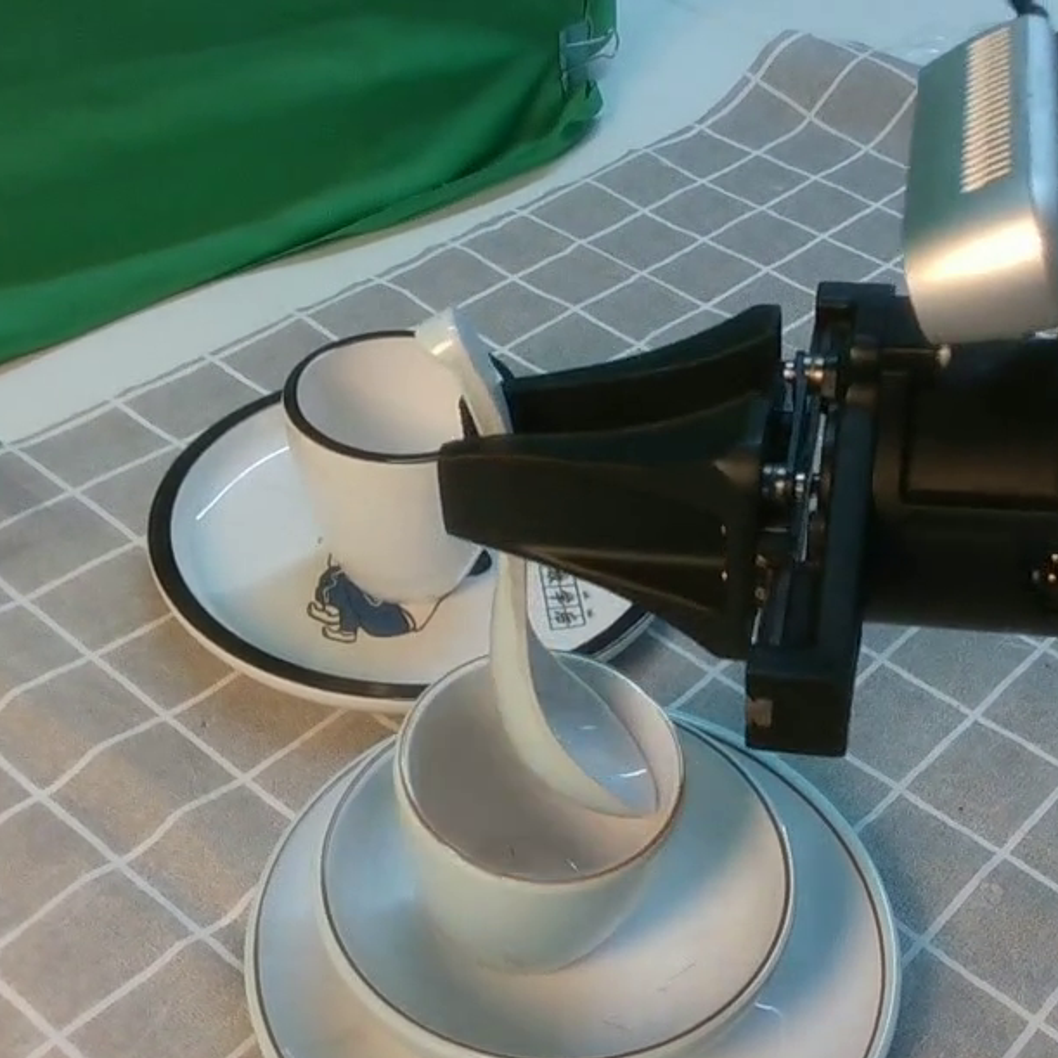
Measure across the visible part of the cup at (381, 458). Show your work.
Real size ≈ 9.2 cm
Edge pixels: (362, 336), (404, 601)
Size in the image = √((404 - 362)² + (601 - 336)²) = 268 px
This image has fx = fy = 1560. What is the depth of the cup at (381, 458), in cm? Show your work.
Depth = focal length × real size / size in the image = 1560 × 9.2 / 268 = 53.6 cm
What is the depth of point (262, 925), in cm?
43.2
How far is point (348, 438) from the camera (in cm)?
51.7
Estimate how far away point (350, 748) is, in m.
0.510
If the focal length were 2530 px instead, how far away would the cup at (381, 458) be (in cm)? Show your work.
Depth = focal length × real size / size in the image = 2530 × 9.2 / 268 = 86.9 cm
